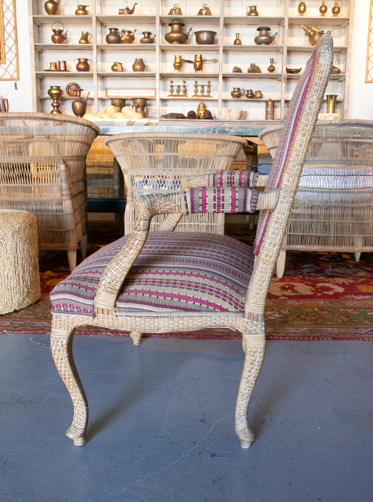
> Judging by the image, how wide do you think the woven rattan chair frame @ (x=198, y=321) is?
A) 57 cm
B) 36 cm
A
> Is the striped upholstered seat cushion or the woven rattan chair frame @ (x=198, y=321) the larger object?
A) the striped upholstered seat cushion
B) the woven rattan chair frame
B
> Next: overall length of the chair foot @ (x=71, y=382).
A) 30 cm
B) 13 cm
C) 9 cm
D) 20 cm
A
> Along the viewing direction, how far away is the striped upholstered seat cushion?
A) 147 cm
B) 103 cm
C) 72 cm
D) 211 cm
A
> Say which is nearer to the lens: the marble table top or the chair foot @ (x=71, y=382).
A) the marble table top
B) the chair foot
B
